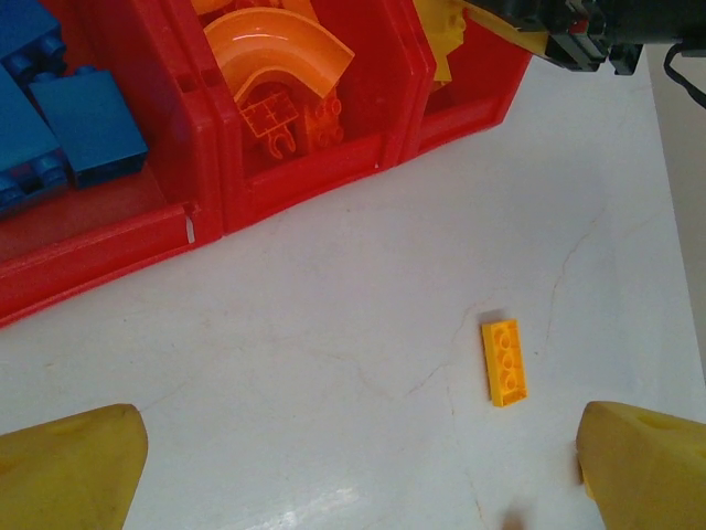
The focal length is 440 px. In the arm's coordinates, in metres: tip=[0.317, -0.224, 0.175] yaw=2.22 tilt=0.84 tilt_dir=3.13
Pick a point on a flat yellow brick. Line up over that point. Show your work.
Flat yellow brick: at (504, 361)
Going straight down, the gripper lands at: (188, 378)
Error right in the image ≈ 0.234 m
Error up in the image ≈ 0.002 m
Image right, in the arm's axes = (cos(yaw), sin(yaw)) = (cos(2.22), sin(2.22)) = (-0.605, 0.797)
Image up, in the arm's axes = (-sin(yaw), cos(yaw)) = (-0.797, -0.605)
Move = error right × image right + error up × image up = 0.234 × (-0.605, 0.797) + 0.002 × (-0.797, -0.605) = (-0.143, 0.185) m
New position = tip + move = (0.317, -0.224) + (-0.143, 0.185) = (0.174, -0.039) m
Length of the move = √((-0.143)² + 0.185²) = 0.234 m
Lined up to begin with (within 0.02 m)? 0.234 ≥ 0.02, so no
